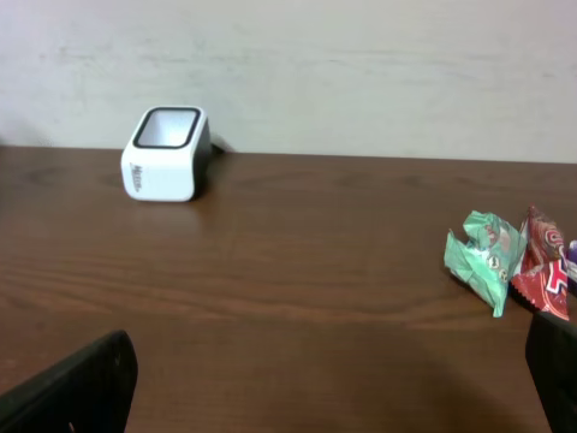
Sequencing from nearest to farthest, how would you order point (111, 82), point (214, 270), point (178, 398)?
1. point (178, 398)
2. point (214, 270)
3. point (111, 82)

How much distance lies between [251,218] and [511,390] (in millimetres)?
310

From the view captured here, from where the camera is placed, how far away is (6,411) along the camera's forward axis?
0.065 m

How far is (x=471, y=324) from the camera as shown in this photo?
0.312 metres

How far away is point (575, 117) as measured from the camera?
1.741 ft

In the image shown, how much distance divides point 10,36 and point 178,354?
0.564 meters

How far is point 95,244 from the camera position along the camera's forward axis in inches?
16.97

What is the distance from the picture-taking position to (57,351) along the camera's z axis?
31.0 cm

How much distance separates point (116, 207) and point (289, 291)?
26.8 cm

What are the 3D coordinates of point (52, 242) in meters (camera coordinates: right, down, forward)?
(-0.253, 0.028, 0.439)

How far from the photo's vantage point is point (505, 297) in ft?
1.013

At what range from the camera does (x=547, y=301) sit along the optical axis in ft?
0.963

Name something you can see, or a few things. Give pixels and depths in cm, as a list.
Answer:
- pale wall (421, 60): 52.4 cm

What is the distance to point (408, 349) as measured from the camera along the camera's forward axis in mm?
295

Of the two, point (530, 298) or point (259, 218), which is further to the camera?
point (259, 218)

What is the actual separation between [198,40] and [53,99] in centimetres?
26.1

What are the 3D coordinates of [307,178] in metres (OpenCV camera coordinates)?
(0.028, -0.053, 0.549)

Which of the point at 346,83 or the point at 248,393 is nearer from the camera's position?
the point at 248,393
